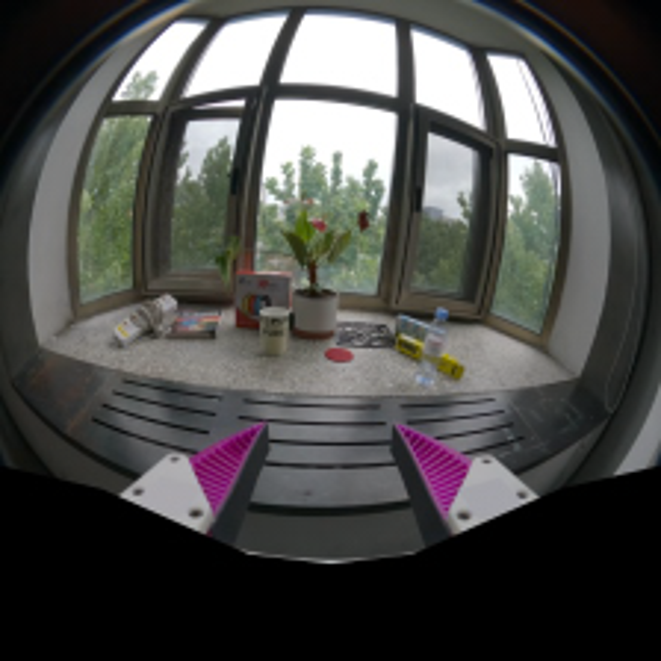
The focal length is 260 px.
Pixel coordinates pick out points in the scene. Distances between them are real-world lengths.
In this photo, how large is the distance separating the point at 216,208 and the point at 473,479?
129.2 centimetres

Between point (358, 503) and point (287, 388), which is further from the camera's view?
point (287, 388)

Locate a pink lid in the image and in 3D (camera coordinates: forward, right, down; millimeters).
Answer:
(340, 355), at (816, 31, 82)

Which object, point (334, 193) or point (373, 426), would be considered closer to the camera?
point (373, 426)

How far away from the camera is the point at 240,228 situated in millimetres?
1034

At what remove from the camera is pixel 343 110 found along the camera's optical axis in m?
0.92

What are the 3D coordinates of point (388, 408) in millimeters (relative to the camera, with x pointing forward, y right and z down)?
(584, 136, 188)

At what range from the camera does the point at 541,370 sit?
827mm

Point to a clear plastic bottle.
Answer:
(441, 326)

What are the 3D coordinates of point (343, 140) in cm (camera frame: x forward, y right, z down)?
(99.1, 6.1, -90.9)

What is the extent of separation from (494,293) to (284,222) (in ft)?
4.02

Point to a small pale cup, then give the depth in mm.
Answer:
(275, 331), 740 mm

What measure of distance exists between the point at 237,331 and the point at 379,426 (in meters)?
0.62

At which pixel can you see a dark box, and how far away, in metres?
[255, 287], 0.900 metres

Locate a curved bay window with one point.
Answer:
[326,149]

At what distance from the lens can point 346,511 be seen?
34.7 cm

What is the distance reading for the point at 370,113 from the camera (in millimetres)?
931

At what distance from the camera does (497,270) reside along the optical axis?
123.0cm

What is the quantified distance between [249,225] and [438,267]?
3.233ft

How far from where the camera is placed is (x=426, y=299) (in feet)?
4.11

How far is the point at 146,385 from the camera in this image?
53.2 centimetres

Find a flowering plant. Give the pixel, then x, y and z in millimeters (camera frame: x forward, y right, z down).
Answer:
(314,296), at (925, -60, -119)

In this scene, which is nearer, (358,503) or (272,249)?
(358,503)
